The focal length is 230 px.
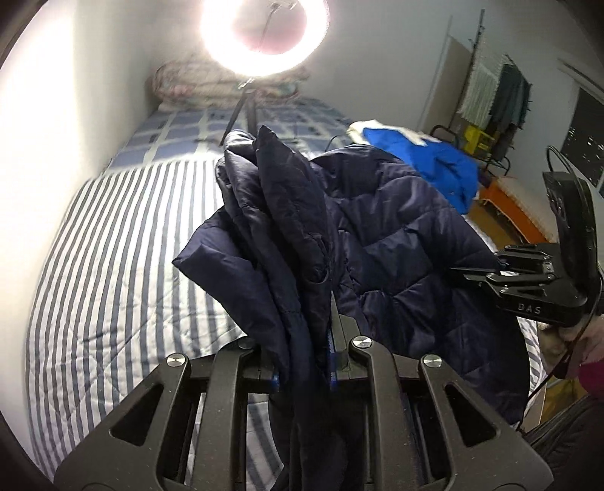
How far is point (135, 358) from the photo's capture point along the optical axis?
18.0 centimetres

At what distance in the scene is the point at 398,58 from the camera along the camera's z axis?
4.338ft

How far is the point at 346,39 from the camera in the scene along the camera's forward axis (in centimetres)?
115.4

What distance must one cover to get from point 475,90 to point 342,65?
115.0 centimetres

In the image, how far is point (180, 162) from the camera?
1.605 ft

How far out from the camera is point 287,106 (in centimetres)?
105.7

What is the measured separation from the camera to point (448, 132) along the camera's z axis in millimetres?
1609

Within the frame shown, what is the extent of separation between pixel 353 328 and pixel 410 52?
212.8 cm

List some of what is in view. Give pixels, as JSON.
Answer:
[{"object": "ring light", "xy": [265, 34]}]

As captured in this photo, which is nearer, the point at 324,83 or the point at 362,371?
the point at 362,371

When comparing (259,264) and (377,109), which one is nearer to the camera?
(259,264)

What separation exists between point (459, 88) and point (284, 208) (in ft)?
8.80

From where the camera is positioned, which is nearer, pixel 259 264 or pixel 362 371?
pixel 362 371

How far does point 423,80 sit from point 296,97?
1383mm

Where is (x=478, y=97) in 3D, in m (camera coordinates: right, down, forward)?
(1.502, -1.199, 1.282)

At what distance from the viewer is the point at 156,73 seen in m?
0.64

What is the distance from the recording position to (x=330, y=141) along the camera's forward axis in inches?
29.93

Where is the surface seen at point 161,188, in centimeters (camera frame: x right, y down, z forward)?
(-28.8, -10.0, 40.2)
